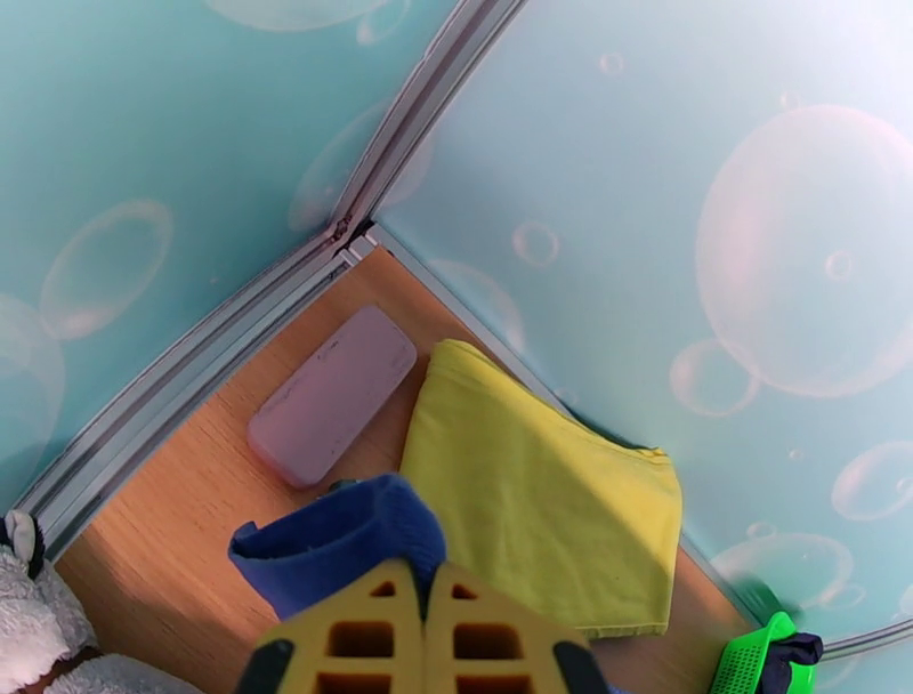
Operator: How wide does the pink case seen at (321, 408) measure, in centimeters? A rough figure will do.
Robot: 7 cm
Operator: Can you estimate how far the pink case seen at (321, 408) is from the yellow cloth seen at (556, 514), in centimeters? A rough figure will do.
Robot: 24 cm
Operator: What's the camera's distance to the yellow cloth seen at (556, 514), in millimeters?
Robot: 418 mm
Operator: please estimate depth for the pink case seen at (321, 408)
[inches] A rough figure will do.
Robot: 14 in
